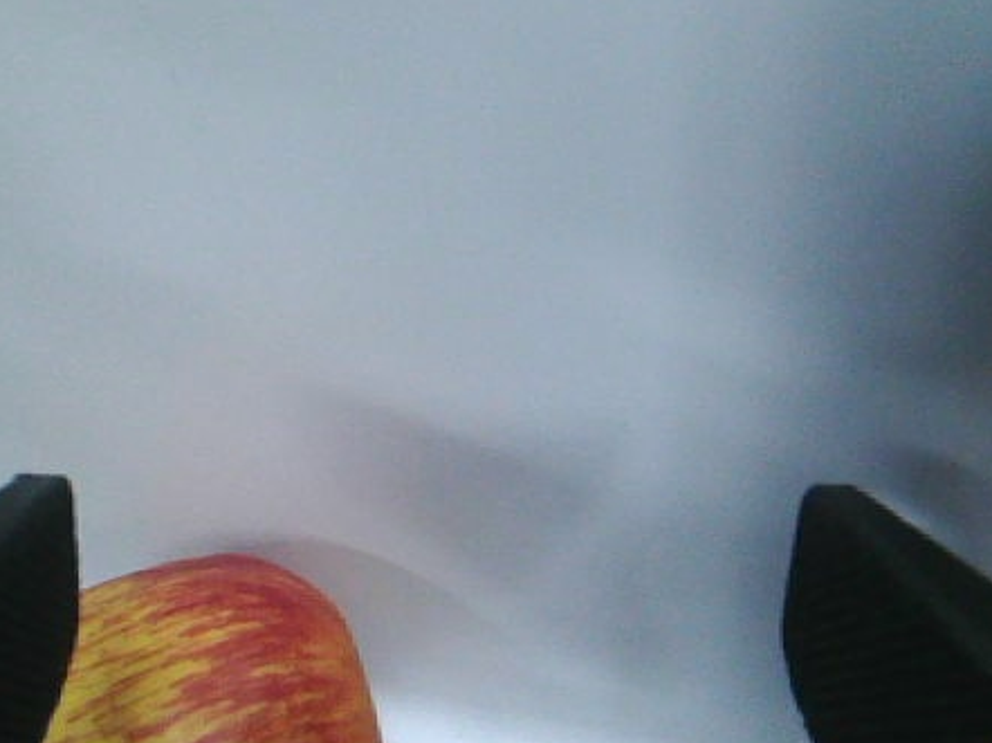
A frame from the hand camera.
would 3 centimetres of forward travel leave the gripper short of the apple at (x=209, y=714)
(Y/N)
N
What is the vertical displacement of the apple at (x=209, y=714) from the gripper axis in the tool frame?
3.7 centimetres down
does the gripper need to shift left to line up with the apple at (x=209, y=714)
(Y/N)
Y
